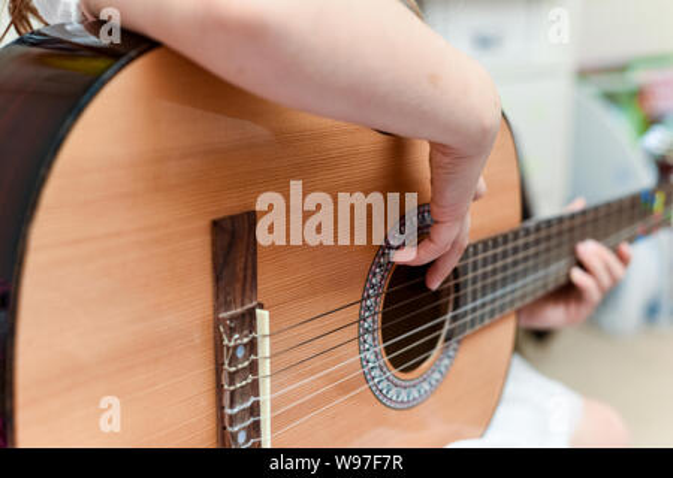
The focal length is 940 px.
object length the guitar soundhole at pixel (404, 327) (cm) = 14
the guitar soundhole at pixel (404, 327) z-depth (cm) = 67
